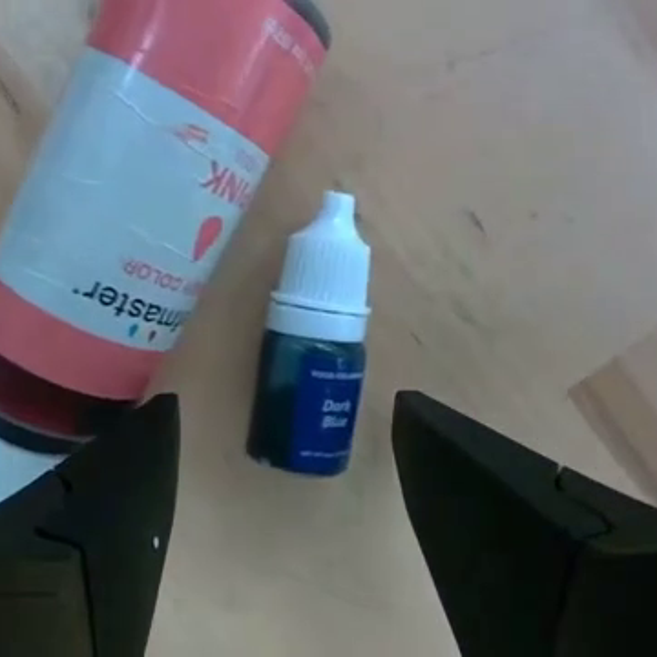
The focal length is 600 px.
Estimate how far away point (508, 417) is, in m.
0.111
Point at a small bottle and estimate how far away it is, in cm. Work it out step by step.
Position in the image: (309, 382)
Opposite edges: (294, 471), (340, 193)
Size in pixels = sqrt((340 - 294)**2 + (471 - 193)**2) = 282 px
Physical size ~ 4.8 cm
Distance = focal length * physical size / size in pixels = 600 * 4.8 / 282 = 10.2 cm
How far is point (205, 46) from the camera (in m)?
0.080
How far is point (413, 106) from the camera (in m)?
0.107
